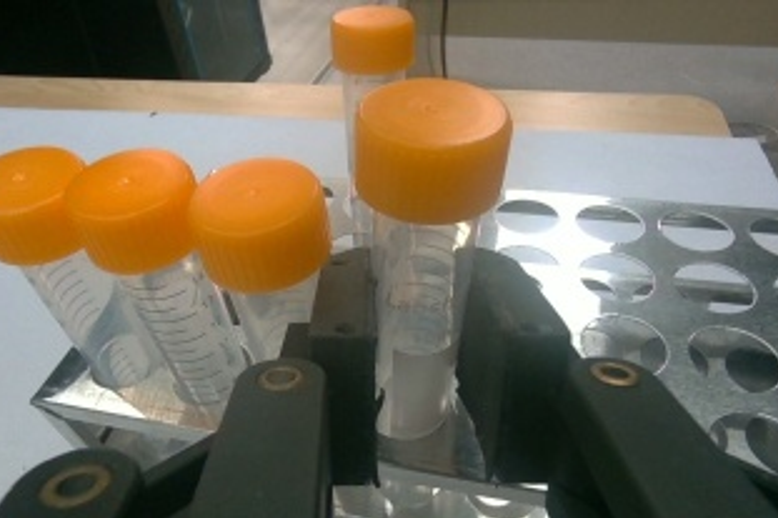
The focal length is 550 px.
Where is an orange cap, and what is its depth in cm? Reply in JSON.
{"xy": [258, 206], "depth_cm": 8.2}
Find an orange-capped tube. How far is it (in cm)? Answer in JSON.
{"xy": [434, 128], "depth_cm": 5.9}
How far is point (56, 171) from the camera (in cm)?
9.5
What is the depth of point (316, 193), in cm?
8.5
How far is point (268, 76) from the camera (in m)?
2.135
